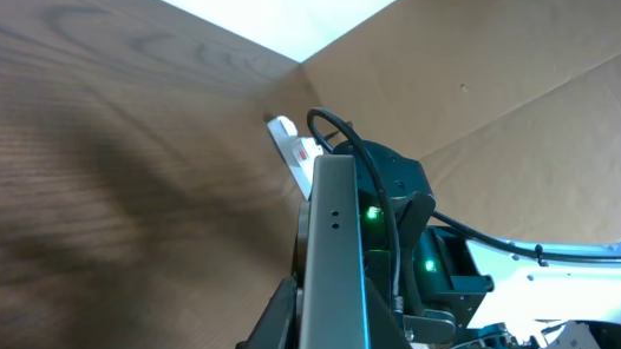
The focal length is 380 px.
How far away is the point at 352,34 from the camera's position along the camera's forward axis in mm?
1074

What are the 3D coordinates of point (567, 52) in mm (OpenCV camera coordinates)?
(620, -295, 867)

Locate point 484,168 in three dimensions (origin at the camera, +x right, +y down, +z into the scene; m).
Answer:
(0.445, -0.017, 0.948)

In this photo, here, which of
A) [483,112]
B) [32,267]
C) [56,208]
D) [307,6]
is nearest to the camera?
[32,267]

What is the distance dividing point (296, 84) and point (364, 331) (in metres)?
0.977

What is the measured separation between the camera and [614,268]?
0.279 m

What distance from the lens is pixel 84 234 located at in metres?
0.307

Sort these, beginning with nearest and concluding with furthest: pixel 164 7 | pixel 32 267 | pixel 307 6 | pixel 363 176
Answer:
pixel 363 176 → pixel 32 267 → pixel 164 7 → pixel 307 6

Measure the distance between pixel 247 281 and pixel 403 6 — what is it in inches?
34.55

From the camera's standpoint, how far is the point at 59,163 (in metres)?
0.318

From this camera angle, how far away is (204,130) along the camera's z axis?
52.3 cm

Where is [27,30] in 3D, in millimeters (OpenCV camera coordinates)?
(-249, -128, 352)

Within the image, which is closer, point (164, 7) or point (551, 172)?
point (164, 7)

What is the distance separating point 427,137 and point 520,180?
0.253 m

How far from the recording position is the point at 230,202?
19.50 inches

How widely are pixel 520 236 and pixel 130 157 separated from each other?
2.924ft

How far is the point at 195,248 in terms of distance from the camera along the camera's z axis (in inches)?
15.89

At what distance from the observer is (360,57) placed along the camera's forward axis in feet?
3.496

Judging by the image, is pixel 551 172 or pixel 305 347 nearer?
pixel 305 347

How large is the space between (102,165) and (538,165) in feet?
3.035

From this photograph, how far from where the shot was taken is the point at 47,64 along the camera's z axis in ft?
1.158

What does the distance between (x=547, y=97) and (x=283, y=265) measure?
776 millimetres

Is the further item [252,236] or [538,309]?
[252,236]
